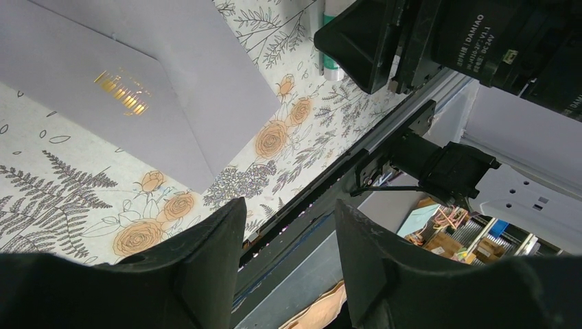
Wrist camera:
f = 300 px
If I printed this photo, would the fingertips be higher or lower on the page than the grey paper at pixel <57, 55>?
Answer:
lower
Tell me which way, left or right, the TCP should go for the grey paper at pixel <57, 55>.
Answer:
left
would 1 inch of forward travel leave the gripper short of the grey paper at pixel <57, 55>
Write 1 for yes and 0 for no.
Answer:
1
